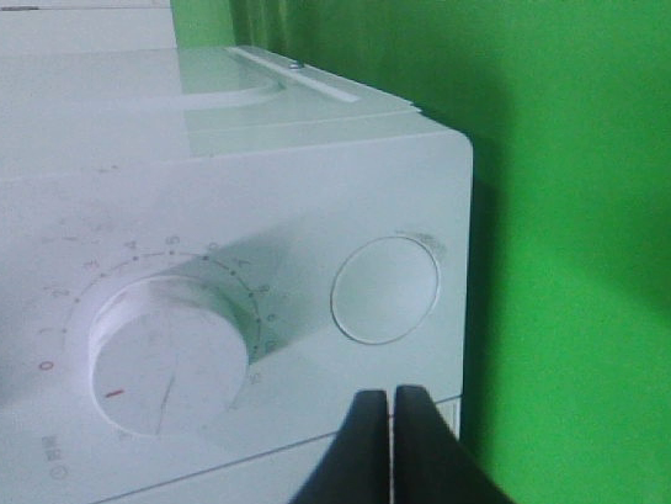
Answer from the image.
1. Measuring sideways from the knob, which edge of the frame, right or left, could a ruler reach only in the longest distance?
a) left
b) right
b) right
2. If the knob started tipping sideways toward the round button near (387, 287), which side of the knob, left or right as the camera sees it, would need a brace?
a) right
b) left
a) right
